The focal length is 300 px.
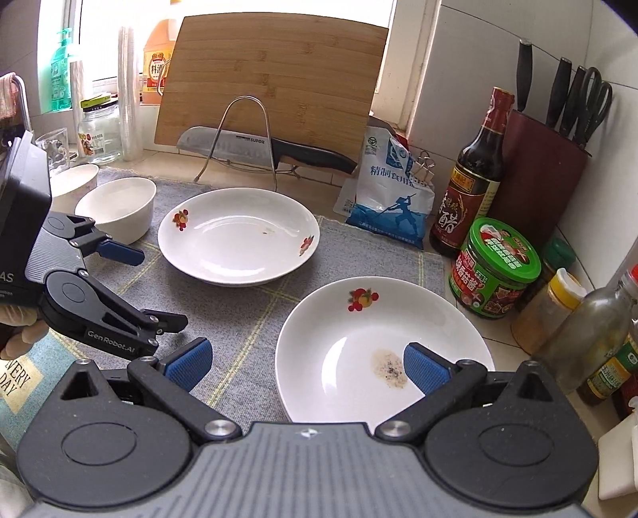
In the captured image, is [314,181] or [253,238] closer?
[253,238]

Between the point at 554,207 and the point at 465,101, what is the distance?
202 millimetres

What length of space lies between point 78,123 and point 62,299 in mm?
574

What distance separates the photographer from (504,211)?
1.075 feet

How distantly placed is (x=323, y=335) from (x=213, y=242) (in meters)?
0.176

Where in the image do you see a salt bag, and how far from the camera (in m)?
(388,199), 0.376 m

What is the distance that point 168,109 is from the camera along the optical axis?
411mm

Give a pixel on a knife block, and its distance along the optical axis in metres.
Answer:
(538, 171), 0.278 metres

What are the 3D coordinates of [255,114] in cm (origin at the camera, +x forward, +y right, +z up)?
(39.4, -8.1, 24.0)

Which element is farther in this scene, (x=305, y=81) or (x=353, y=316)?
(x=305, y=81)

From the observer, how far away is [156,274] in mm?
289

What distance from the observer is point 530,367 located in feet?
0.246

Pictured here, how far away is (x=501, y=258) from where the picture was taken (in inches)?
10.76

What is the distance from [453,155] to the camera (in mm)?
407

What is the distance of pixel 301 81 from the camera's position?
368 millimetres

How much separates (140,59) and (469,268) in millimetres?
707

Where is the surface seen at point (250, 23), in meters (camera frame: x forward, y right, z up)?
(0.337, -0.094, 0.396)

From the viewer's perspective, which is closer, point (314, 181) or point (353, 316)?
point (353, 316)

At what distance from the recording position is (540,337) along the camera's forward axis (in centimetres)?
25.7

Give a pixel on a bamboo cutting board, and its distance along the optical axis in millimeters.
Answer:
[271, 80], 374 millimeters
